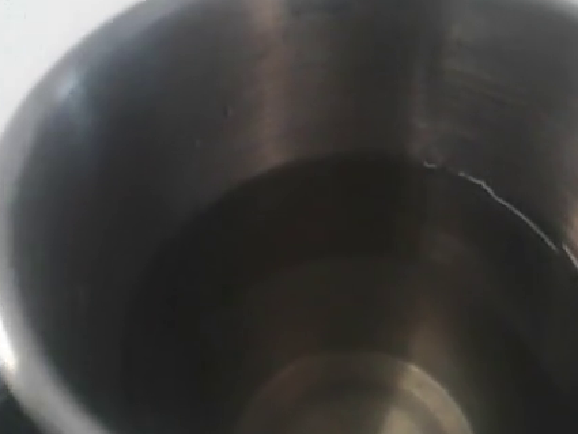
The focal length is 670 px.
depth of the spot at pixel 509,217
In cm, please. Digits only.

12

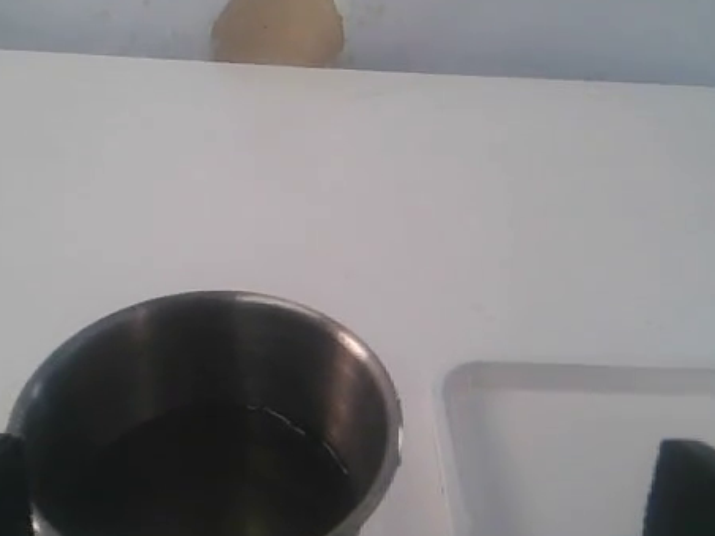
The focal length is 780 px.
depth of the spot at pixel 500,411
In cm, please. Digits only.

35

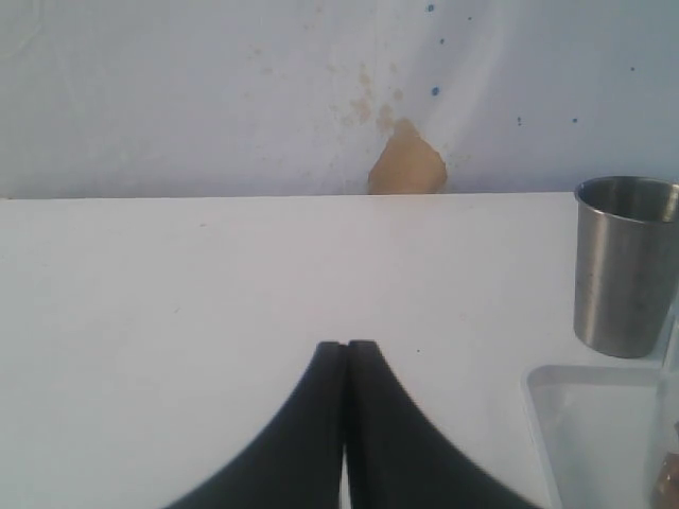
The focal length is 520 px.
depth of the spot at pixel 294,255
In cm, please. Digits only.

59

